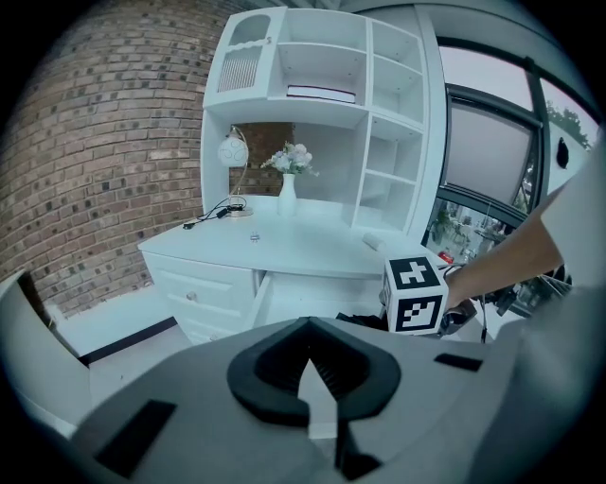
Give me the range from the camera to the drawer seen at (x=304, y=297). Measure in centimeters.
37.5 cm.
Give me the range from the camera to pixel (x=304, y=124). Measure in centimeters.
100.3 cm.
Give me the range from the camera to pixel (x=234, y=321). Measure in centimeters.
36.7 cm.
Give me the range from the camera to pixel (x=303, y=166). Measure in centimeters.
58.3 cm.
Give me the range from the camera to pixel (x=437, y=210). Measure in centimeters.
86.3 cm.
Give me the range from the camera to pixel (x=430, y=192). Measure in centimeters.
62.2 cm.
